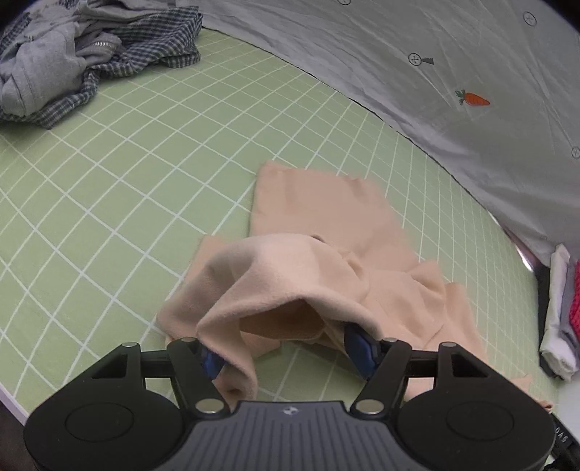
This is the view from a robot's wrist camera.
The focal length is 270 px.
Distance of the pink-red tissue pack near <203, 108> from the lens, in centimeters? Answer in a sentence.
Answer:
I can't answer that: there isn't a pink-red tissue pack in the photo.
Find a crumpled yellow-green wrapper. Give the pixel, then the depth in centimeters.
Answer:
I can't find the crumpled yellow-green wrapper in this picture.
